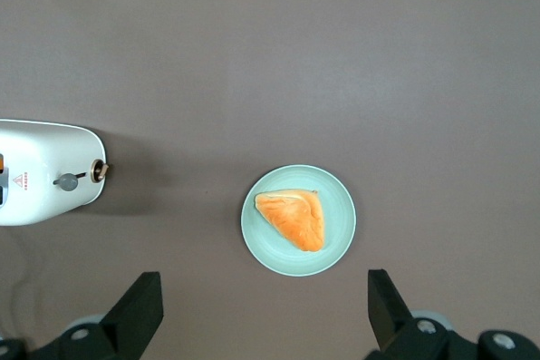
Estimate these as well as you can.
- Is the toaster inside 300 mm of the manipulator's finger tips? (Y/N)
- N
